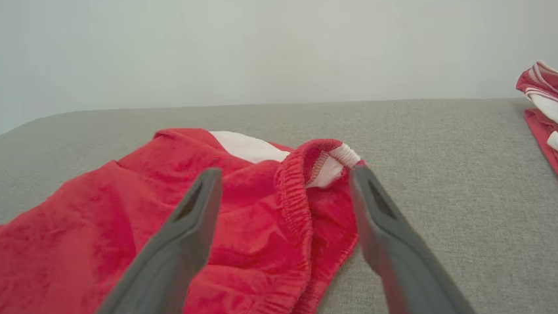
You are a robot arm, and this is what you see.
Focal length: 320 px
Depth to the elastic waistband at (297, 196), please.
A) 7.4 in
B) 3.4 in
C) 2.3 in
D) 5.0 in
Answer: A) 7.4 in
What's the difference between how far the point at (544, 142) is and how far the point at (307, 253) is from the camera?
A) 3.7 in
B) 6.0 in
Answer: A) 3.7 in
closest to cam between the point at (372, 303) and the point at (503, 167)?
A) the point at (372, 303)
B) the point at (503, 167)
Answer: A) the point at (372, 303)
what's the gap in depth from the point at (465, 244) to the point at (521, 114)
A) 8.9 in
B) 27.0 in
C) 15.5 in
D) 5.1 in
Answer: D) 5.1 in
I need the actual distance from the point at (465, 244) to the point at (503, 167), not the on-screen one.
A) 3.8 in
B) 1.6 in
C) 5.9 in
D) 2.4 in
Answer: A) 3.8 in
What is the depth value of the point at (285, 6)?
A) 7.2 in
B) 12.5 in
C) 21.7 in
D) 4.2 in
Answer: C) 21.7 in
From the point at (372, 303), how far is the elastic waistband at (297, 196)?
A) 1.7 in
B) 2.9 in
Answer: B) 2.9 in
